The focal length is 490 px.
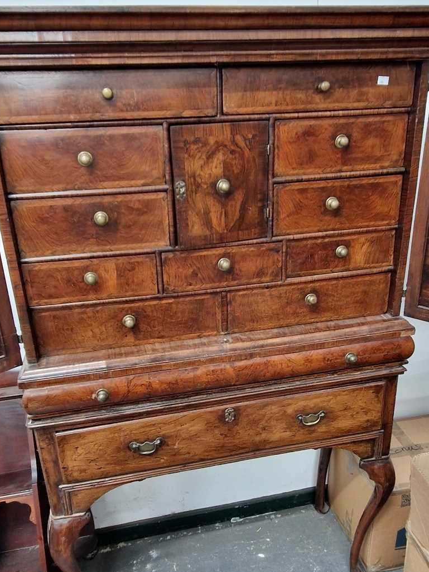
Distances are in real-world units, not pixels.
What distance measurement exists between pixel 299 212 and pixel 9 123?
0.79 m

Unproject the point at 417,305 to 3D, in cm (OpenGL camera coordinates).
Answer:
(69, -7, -167)

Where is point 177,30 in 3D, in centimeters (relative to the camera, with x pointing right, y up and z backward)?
(-9, 59, -119)

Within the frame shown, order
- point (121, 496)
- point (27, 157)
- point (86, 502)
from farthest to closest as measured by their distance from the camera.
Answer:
point (121, 496) > point (86, 502) > point (27, 157)

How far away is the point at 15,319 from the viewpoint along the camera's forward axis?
1.98 metres

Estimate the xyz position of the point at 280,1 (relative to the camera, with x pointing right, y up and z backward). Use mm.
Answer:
(232, 991, -1799)

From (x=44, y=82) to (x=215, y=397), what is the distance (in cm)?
94

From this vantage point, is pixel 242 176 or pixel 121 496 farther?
pixel 121 496

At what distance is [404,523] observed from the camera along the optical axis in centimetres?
191

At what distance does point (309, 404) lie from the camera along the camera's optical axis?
154 centimetres

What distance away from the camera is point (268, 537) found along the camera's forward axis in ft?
7.17

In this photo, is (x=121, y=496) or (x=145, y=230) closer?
(x=145, y=230)

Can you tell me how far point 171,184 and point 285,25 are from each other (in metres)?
0.47

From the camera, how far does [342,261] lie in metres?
1.52

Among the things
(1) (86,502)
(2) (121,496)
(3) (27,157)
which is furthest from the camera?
(2) (121,496)

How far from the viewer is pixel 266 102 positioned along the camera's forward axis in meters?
1.33

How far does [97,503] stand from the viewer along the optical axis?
2115mm

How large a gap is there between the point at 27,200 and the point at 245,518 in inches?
70.9

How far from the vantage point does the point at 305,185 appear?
141cm

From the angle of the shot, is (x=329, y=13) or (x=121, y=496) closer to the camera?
(x=329, y=13)

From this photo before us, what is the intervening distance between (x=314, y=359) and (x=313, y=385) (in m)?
0.09

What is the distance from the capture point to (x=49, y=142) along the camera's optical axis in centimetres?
123

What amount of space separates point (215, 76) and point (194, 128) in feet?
0.44
